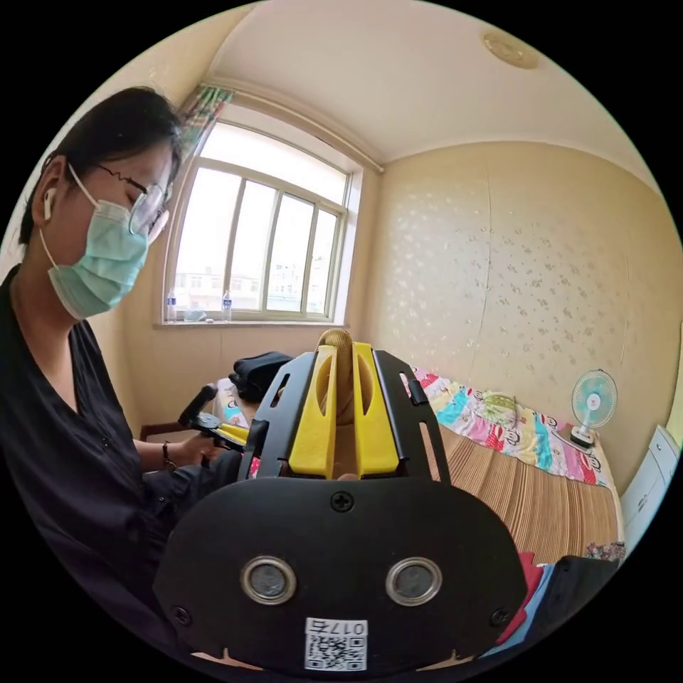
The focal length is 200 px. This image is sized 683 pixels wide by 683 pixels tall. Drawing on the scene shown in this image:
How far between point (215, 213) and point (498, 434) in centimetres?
258.2

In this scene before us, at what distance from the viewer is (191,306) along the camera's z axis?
1.364 m

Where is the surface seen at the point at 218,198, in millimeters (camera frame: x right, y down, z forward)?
(-1065, -1300, 1227)

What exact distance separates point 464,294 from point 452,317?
22.5cm

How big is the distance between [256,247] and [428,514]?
6.689 feet

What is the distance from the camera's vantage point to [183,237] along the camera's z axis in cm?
116.2

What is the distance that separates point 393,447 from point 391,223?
2.455 meters

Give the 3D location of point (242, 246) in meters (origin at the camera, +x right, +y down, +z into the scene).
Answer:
(-0.889, -0.924, 1.534)

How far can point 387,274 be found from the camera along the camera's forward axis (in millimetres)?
2076

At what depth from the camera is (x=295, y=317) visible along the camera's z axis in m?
2.037

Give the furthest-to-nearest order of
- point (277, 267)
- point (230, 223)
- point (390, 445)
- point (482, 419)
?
point (277, 267), point (230, 223), point (482, 419), point (390, 445)

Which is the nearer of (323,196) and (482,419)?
(482,419)

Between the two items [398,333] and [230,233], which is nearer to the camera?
[230,233]

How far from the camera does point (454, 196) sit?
1399mm

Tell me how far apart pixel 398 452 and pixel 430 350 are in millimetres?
1884

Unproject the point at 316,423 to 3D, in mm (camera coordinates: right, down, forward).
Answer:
(-10, 28, 73)

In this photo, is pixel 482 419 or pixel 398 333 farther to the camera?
pixel 398 333

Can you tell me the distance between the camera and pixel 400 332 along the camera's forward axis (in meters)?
2.009

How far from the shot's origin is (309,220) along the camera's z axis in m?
1.897

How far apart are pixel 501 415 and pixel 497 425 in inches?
4.48

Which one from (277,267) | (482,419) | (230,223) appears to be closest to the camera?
(482,419)

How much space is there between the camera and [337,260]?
2200mm

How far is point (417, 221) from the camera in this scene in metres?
1.736
